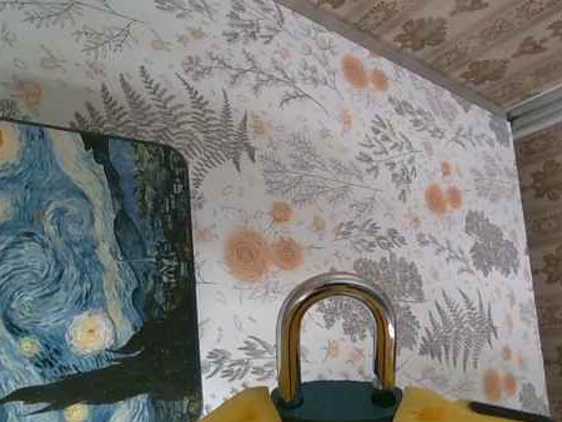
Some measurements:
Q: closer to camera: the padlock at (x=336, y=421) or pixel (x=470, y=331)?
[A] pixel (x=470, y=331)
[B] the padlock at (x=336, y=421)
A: [B]
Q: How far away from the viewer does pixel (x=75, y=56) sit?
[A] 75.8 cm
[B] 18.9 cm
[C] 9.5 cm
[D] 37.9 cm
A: [D]
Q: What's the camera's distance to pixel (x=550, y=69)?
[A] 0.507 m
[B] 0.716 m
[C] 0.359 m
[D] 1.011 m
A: [B]
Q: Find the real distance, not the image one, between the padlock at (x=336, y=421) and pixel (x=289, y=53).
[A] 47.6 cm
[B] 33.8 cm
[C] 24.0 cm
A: [A]
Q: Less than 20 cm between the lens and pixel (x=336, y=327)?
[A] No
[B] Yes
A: [A]
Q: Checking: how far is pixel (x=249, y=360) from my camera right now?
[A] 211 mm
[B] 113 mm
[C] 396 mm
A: [C]
